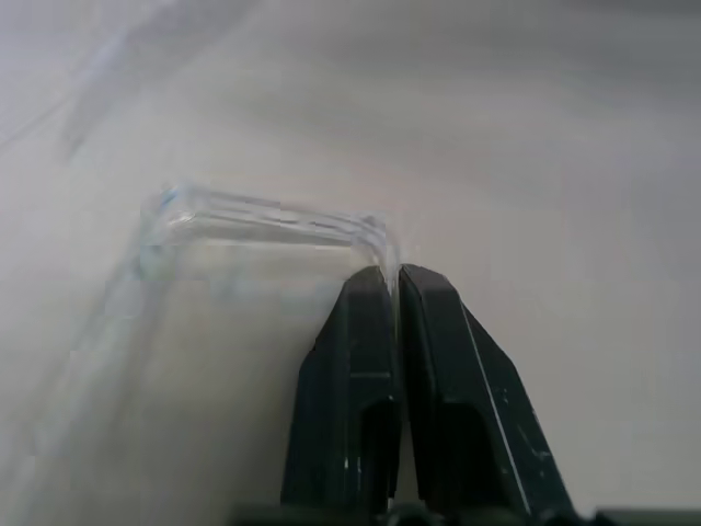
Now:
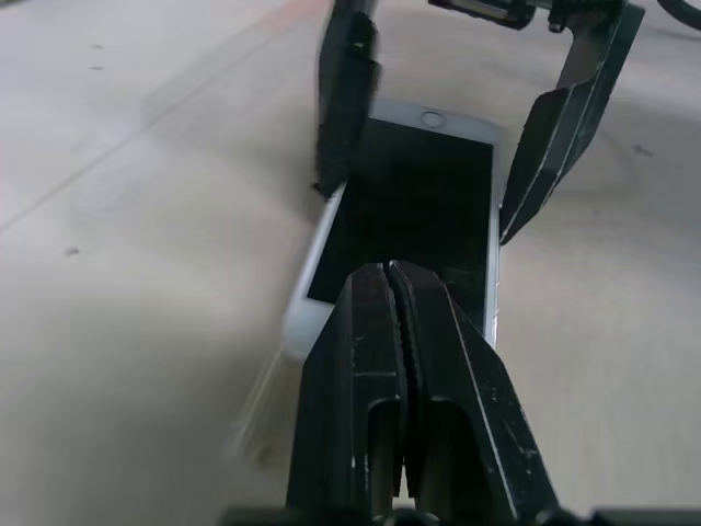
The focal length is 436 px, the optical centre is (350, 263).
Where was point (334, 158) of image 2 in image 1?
moved
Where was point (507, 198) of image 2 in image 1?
moved
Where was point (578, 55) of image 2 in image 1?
out of view
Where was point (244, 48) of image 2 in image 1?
out of view
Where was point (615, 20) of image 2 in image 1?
out of view
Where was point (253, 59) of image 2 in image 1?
out of view
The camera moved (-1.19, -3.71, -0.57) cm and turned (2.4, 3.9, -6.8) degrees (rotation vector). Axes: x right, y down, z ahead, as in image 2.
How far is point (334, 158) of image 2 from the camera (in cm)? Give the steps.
Match in image 1: it moved, so can't triangulate
Depth by eye: about 14.0 cm
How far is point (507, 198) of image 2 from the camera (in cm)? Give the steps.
Match in image 1: it moved, so can't triangulate
Depth by eye: about 13.6 cm
